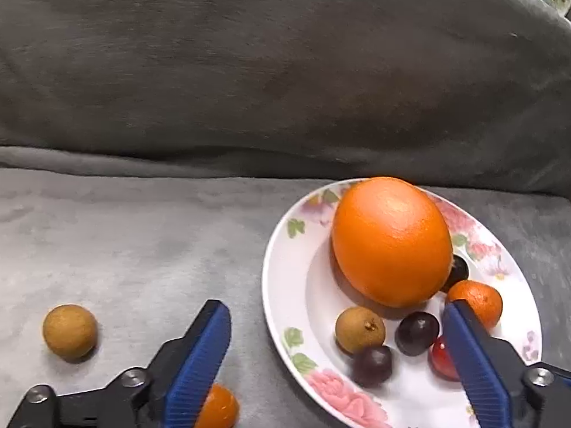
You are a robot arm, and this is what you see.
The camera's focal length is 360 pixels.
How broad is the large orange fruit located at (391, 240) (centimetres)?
6.2 centimetres.
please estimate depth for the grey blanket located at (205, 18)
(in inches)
6.4 inches.
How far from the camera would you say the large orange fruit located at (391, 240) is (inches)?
7.1 inches.
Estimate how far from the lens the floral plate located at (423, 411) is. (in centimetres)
16.1 centimetres.
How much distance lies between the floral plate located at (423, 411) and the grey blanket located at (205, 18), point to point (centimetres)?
23.4 centimetres.
